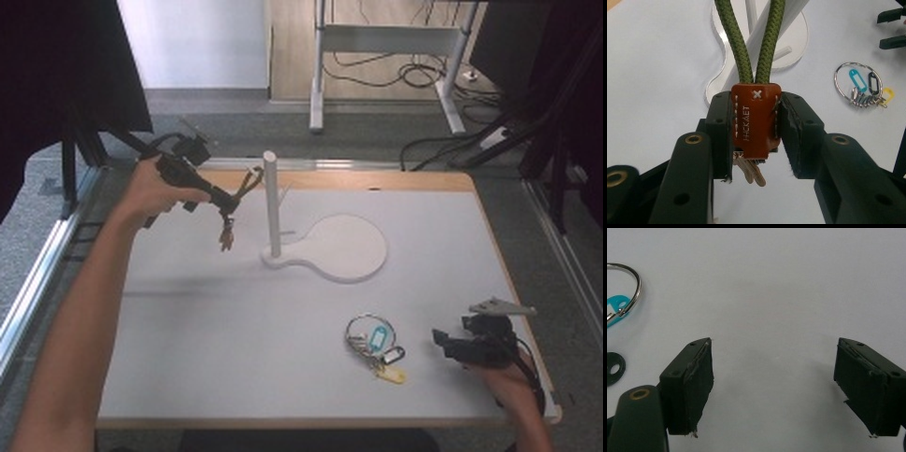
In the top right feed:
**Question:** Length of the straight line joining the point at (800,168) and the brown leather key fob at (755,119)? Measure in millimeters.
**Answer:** They're about 29 millimeters apart.

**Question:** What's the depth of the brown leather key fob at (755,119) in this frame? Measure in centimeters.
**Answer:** It's roughly 9.5 centimeters from the lens.

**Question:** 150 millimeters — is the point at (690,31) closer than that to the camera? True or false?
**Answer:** false

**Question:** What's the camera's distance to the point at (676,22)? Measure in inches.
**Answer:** I'd estimate 11.3 inches.

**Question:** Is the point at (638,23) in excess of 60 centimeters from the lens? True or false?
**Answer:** false

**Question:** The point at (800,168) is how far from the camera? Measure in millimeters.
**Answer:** Roughly 81 millimeters.

